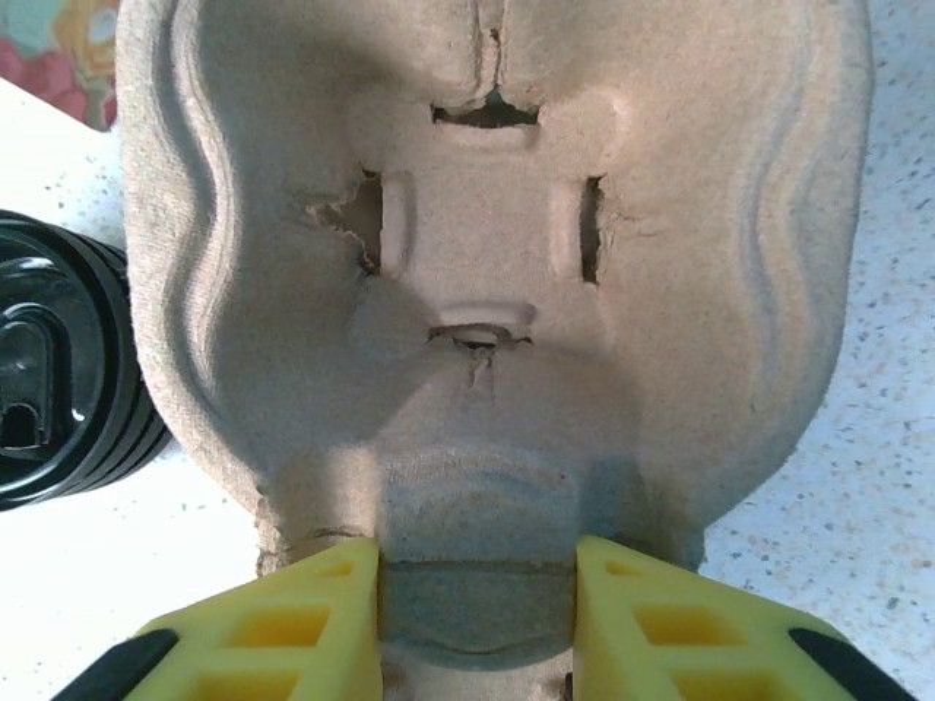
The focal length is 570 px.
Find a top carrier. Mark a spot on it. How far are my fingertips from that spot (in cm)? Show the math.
Where the fingertips would meet: pixel (478, 568), depth ≈ 9.3 cm
Top carrier: pixel (484, 219), depth ≈ 11.6 cm
Forward = object depth - fingertip depth = 11.6 - 9.3 = 2.3 cm
Right of the fingertips ≈ 0.2 cm
Down from the fingertips ≈ -6.2 cm
Straight-line distance = √(forward² + right² + down²) = √(2.3² + 0.2² + (-6.2)²) = 6.6 cm
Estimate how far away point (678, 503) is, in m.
0.086
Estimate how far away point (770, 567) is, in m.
0.216
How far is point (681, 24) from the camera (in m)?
0.085
